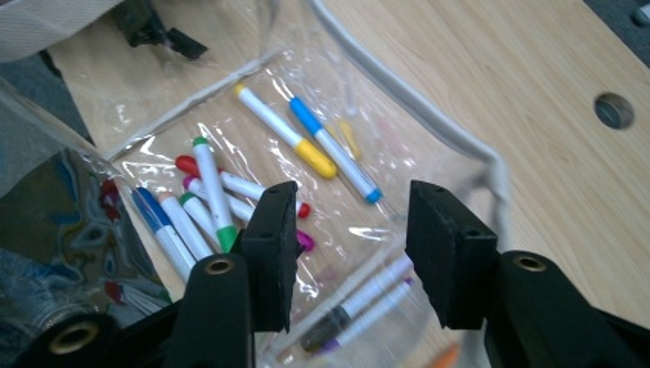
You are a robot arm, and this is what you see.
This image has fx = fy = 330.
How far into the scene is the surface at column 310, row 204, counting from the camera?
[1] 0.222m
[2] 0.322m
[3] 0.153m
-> 2
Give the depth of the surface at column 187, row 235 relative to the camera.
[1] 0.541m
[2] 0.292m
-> 2
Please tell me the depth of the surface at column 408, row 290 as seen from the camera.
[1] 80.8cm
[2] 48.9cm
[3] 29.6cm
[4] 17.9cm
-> 3
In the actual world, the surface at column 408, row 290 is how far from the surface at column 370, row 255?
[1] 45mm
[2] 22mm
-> 1
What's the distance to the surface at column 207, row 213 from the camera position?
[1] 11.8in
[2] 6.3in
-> 1
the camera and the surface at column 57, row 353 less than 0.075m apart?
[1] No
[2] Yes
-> 2
